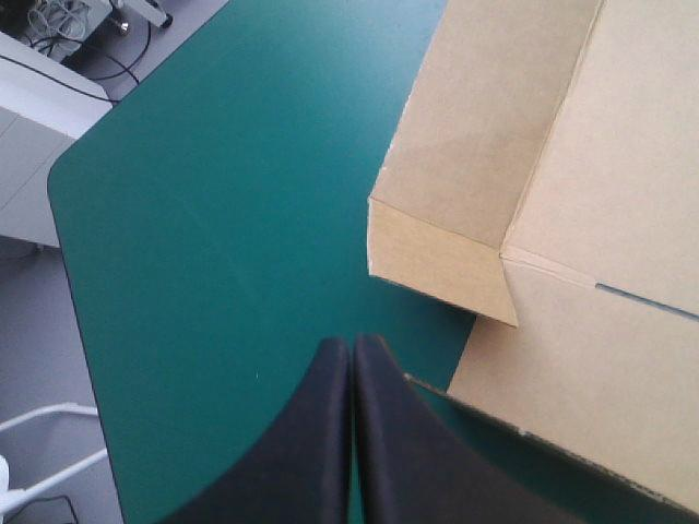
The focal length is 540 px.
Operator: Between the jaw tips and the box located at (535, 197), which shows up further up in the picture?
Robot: the box located at (535, 197)
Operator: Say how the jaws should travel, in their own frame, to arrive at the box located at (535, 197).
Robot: right: 0.129m, down: 0.033m, forward: 0.247m
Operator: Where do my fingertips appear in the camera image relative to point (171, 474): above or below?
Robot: above
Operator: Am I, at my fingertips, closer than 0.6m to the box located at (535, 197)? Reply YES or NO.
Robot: YES
